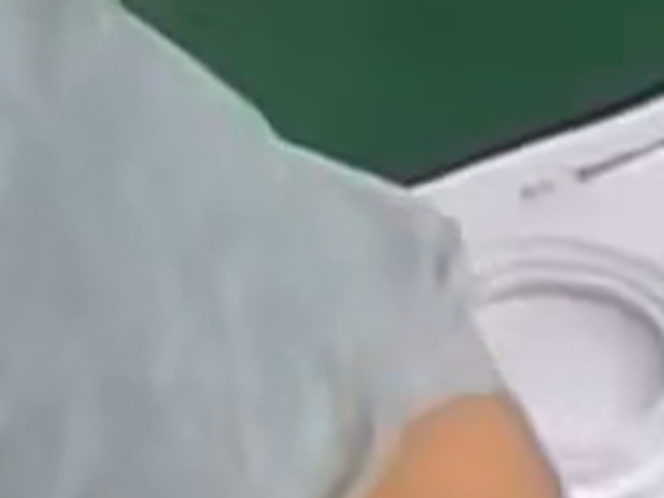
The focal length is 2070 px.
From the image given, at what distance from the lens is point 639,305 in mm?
808

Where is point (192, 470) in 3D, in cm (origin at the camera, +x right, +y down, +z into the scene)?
(-2.1, 3.4, 31.4)

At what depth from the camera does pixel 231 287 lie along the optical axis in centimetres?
32.2

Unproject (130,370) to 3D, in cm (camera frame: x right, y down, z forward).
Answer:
(-2.9, 1.8, 29.8)

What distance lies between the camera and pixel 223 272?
32.0 centimetres

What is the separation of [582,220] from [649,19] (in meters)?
1.224

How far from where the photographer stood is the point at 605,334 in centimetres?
80.8

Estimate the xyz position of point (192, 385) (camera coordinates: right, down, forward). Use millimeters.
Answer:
(-21, 21, 312)

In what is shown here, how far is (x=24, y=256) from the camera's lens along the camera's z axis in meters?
0.267

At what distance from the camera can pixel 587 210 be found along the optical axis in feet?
2.895

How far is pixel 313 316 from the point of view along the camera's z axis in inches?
13.43

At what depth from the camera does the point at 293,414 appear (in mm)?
335

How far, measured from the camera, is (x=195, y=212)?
0.316 metres
